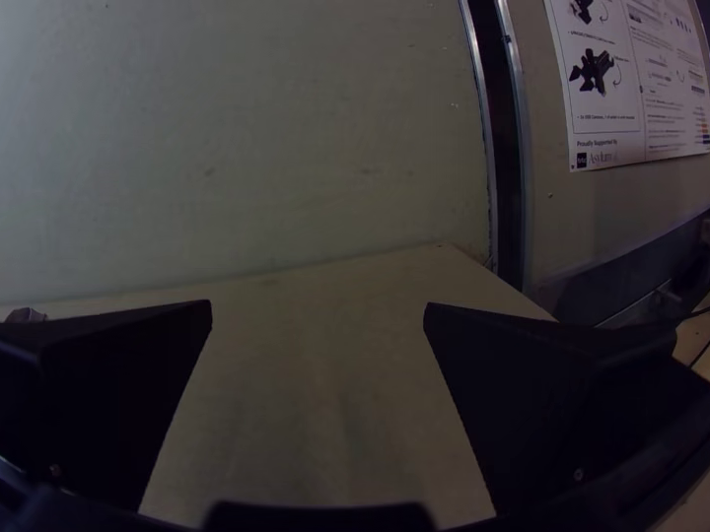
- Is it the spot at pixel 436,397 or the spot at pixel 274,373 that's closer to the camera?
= spot at pixel 436,397
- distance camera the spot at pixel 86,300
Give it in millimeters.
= 492
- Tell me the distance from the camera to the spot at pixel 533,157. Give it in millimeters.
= 573
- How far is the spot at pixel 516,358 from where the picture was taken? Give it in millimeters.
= 67
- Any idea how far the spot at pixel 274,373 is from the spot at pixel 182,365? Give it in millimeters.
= 241
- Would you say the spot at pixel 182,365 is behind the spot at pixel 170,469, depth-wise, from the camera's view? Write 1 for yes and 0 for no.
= 0
